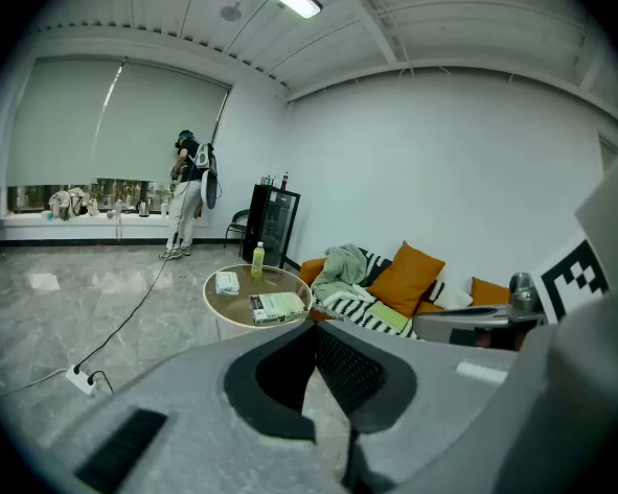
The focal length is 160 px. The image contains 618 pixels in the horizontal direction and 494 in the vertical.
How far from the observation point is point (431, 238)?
109.5 centimetres

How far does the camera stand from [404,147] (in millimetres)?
1193

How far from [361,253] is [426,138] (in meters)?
1.243

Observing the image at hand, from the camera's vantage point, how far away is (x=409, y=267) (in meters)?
1.055

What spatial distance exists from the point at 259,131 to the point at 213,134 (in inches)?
29.26

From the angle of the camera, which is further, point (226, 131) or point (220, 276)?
point (226, 131)

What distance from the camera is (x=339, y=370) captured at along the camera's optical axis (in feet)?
0.252

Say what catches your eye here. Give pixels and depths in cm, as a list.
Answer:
- person (189, 195): 156.9 cm

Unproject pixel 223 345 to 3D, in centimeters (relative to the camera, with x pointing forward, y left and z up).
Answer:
(6.9, 4.5, -5.1)

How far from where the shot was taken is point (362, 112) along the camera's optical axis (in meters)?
1.452

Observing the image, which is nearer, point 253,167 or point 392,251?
point 392,251

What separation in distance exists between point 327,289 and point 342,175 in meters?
1.293

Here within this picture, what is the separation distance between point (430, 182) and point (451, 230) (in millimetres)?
439

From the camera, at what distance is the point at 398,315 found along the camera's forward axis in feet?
3.135

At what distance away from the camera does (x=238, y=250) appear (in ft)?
8.065

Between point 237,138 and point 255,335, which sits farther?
point 237,138

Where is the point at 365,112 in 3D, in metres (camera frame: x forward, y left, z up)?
(1.426, -0.641, 1.569)

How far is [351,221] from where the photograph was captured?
1.632 meters
